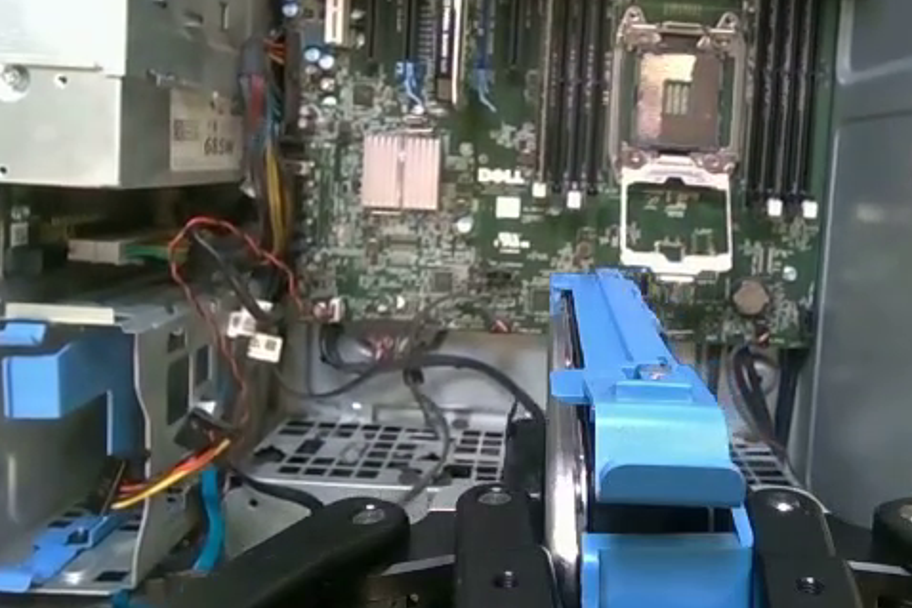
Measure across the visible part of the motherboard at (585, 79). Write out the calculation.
True size ≈ 31.4 cm
Endpoints: (291, 67), (828, 89)
Apparent size = √((828 − 291)² + (89 − 67)²) = 537 px
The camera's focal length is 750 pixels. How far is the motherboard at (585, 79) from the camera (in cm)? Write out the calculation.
Depth = focal length × true size / apparent size = 750 × 31.4 / 537 = 43.9 cm
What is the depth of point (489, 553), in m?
0.089
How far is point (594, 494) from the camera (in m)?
0.098
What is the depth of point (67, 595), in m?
0.317
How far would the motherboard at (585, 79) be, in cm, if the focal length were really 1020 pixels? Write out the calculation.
Depth = focal length × true size / apparent size = 1020 × 31.4 / 537 = 59.6 cm
